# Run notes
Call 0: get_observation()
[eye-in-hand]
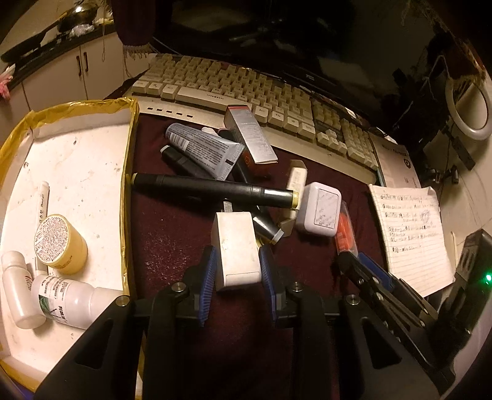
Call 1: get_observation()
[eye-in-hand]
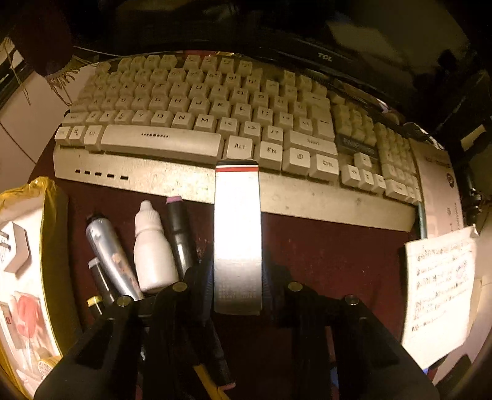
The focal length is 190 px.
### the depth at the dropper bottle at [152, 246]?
105 millimetres

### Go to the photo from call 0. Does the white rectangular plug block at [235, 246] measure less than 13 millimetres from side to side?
no

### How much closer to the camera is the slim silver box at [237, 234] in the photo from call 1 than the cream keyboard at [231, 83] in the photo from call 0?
150 millimetres

